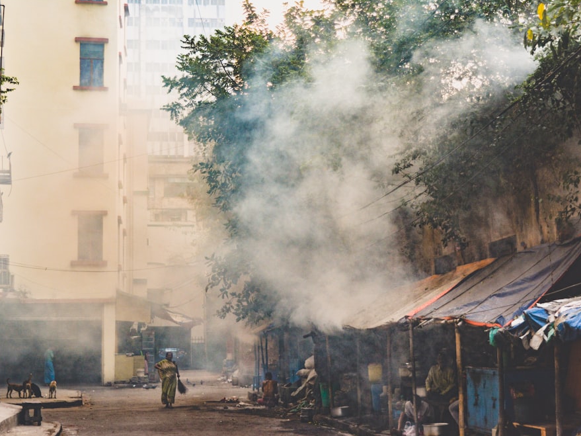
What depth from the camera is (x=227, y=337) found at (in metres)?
42.9

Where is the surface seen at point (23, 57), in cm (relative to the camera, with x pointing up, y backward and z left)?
(614, -2910, 1021)

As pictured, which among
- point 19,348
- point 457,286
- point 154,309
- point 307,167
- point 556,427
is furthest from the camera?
point 154,309

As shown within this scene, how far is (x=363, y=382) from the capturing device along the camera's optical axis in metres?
15.5

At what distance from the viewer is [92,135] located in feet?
96.1

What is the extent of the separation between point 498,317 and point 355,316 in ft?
19.2

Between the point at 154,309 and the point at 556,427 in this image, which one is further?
the point at 154,309

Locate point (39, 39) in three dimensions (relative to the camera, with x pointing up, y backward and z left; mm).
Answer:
(6822, -29103, 9602)

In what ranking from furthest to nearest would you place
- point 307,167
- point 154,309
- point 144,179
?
point 144,179
point 154,309
point 307,167

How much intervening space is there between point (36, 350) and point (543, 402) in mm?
22788

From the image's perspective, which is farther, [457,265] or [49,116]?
[49,116]

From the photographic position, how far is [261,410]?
18576 mm

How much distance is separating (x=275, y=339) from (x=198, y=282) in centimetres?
1756

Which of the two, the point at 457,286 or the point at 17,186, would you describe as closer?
the point at 457,286

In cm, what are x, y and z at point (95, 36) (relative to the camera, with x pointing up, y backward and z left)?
(696, -2930, 750)

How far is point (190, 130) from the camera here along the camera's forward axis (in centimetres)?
1944

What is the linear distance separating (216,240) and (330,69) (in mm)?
15407

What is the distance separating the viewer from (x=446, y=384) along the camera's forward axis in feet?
39.8

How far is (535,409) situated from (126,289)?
29.5 metres

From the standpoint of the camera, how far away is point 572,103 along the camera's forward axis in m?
9.22

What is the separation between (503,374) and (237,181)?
32.9 ft

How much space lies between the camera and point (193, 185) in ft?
127

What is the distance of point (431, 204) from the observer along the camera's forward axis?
1233cm
